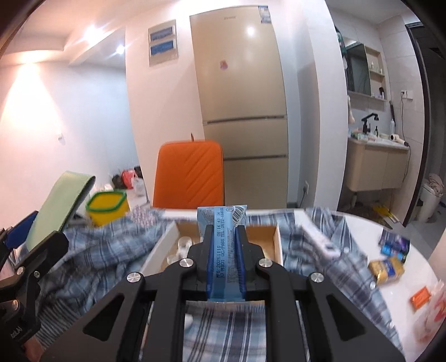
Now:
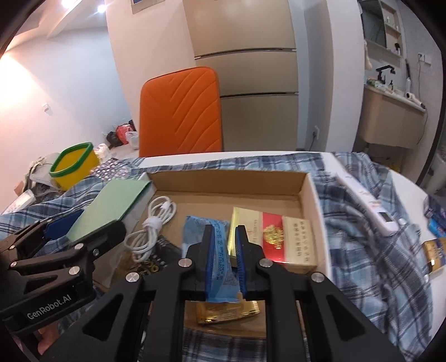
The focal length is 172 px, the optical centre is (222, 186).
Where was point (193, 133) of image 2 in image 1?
[201, 193]
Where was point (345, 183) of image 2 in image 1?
[305, 230]
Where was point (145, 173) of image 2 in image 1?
[174, 223]
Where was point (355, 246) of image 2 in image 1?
[308, 267]
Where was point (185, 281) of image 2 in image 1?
on the gripper
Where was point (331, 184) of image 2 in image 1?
[296, 231]
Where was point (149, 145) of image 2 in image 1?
[163, 198]
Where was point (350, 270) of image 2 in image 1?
hidden
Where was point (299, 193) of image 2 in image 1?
[273, 238]
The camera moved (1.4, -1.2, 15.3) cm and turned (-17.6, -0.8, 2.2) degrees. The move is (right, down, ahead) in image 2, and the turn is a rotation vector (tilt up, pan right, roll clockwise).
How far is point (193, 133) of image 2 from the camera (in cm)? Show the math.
Same point in image 1: (201, 193)
Lens distortion: small
With the camera's turn undone = (201, 193) rotated by (17.6, 0.8, -2.2) degrees = (202, 140)
Disparity in x = 202 - 193 = 9 px, too small to triangulate
Depth by eye ≈ 50.4 cm
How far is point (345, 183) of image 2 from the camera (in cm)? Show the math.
Same point in image 1: (305, 230)
Lens distortion: too large to triangulate
Depth by eye ≈ 20.7 cm
